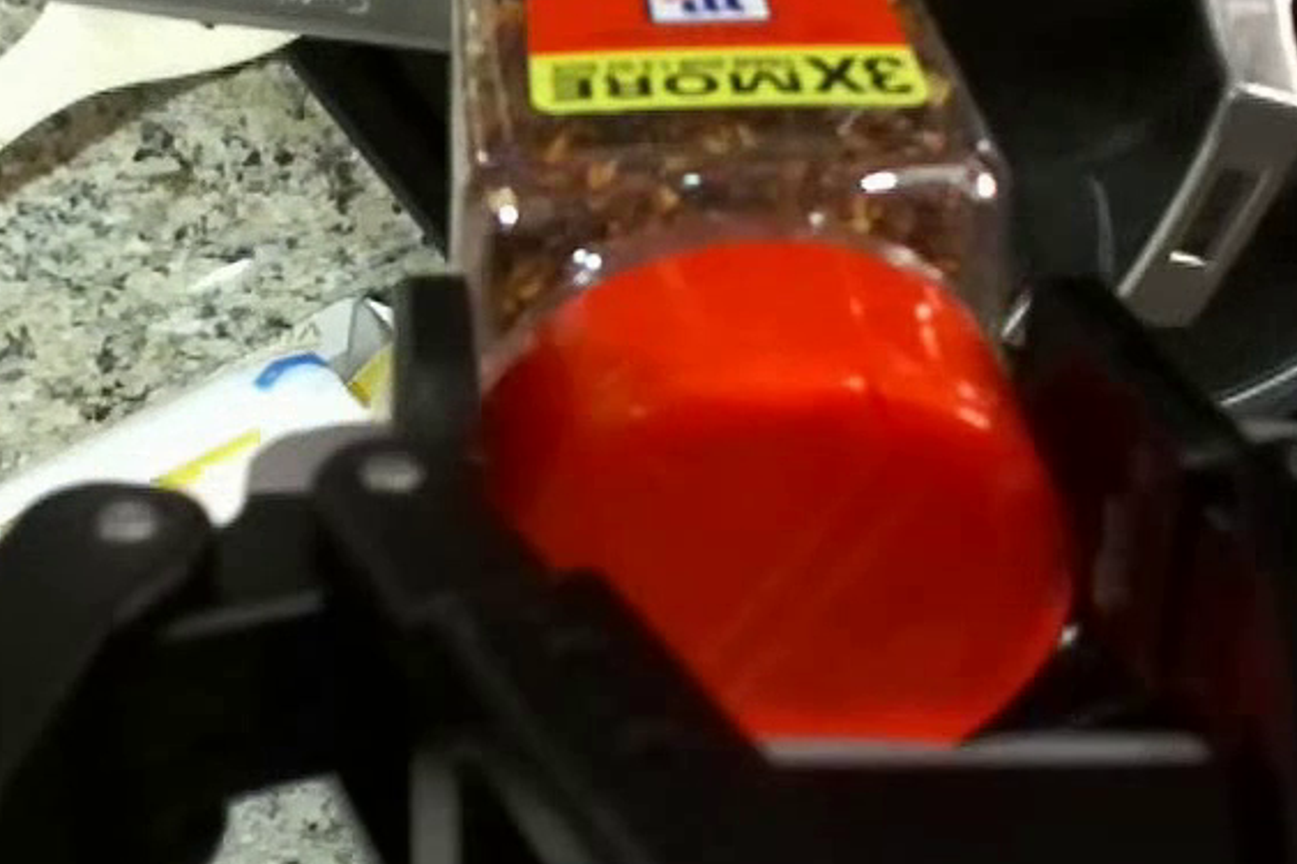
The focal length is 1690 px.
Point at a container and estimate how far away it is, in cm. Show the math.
Position in the image: (726, 162)
Endpoints: (475, 300), (1007, 226)
Apparent span = sqrt((1007 - 475)**2 + (300 - 226)**2) = 537 px
Actual span ~ 5.0 cm
Depth = focal length * actual span / apparent span = 1690 * 5.0 / 537 = 15.7 cm
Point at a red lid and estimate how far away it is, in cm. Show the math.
Position in the image: (756, 432)
Endpoints: (588, 289), (1036, 669)
Apparent span = sqrt((1036 - 588)**2 + (669 - 289)**2) = 587 px
Actual span ~ 5.1 cm
Depth = focal length * actual span / apparent span = 1690 * 5.1 / 587 = 14.7 cm
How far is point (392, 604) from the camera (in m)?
0.105
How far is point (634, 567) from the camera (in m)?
0.142
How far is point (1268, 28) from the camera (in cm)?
30.1
